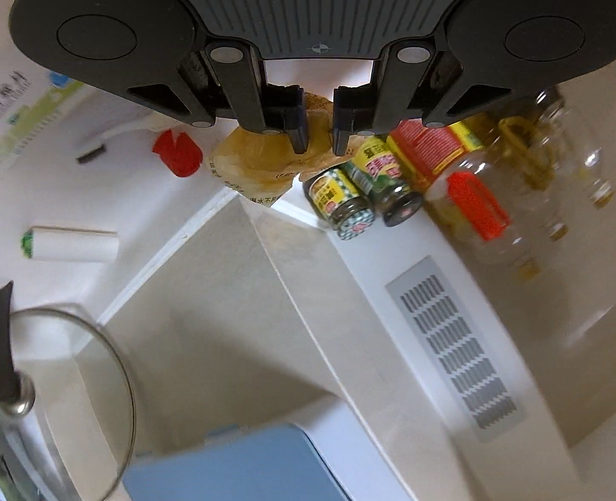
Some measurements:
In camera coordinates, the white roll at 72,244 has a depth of 28.0 centimeters.
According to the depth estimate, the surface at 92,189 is 26.4 centimeters from the camera.
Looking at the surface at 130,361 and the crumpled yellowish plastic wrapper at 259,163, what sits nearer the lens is the crumpled yellowish plastic wrapper at 259,163.
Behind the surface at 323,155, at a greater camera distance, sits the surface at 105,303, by 24.0 centimeters.
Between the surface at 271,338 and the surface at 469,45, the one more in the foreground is the surface at 469,45.
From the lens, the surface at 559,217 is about 36.5 centimeters away.
